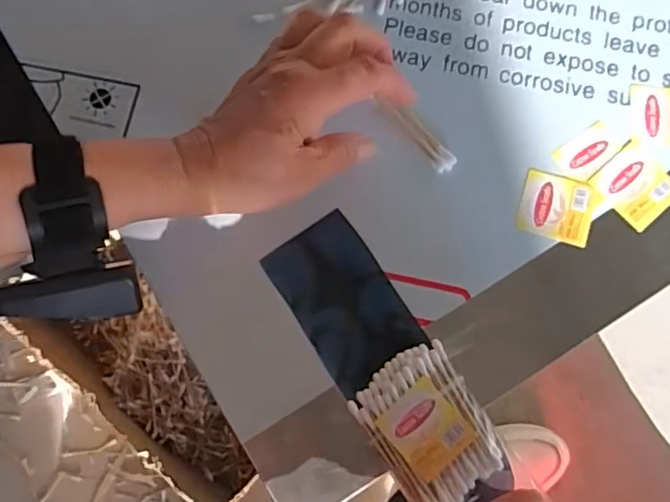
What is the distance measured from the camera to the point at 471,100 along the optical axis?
38.7 cm

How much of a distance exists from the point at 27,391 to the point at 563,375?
2.312 ft

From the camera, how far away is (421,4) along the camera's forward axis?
1.320 feet

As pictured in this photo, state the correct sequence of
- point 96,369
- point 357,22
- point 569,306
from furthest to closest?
point 96,369
point 569,306
point 357,22

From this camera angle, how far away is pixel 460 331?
0.357m

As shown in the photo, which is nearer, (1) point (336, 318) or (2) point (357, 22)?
(2) point (357, 22)

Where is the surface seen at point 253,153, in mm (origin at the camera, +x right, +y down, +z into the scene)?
(-41, -48, 298)

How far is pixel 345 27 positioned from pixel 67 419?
66.9 cm

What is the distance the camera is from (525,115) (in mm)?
385

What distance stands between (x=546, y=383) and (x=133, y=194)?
0.644 metres

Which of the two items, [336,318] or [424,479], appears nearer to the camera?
[424,479]

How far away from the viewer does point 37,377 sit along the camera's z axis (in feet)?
2.574

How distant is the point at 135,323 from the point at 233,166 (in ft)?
1.661

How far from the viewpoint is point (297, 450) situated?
1.129 feet

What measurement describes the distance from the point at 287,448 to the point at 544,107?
0.873ft

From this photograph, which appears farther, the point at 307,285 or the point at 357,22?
the point at 307,285

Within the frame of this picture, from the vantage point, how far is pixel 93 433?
0.772m

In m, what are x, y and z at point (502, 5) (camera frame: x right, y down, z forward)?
(0.111, -0.162, 0.402)

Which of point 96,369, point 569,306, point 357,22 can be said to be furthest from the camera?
point 96,369

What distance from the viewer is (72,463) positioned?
30.21 inches

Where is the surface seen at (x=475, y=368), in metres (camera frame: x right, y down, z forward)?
(0.082, 0.069, 0.351)

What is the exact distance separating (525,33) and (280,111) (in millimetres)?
197

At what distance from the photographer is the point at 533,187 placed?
377mm
